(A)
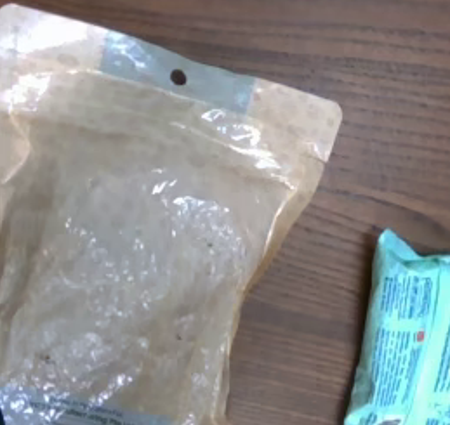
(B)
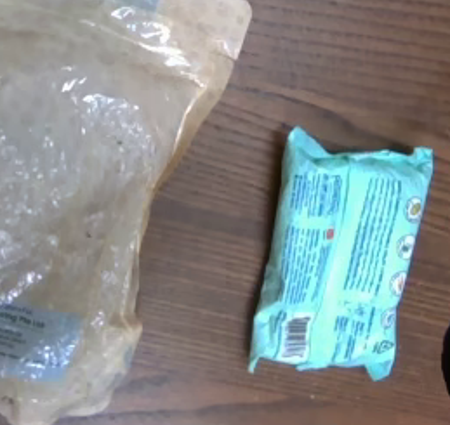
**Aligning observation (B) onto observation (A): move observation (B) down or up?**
down

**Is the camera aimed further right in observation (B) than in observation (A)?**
yes

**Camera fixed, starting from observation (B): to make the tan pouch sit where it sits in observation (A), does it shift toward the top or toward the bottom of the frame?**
toward the bottom

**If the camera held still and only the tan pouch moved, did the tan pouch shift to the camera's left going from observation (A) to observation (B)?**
yes

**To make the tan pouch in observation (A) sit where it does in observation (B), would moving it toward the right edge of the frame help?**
no

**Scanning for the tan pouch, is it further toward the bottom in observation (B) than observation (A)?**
no

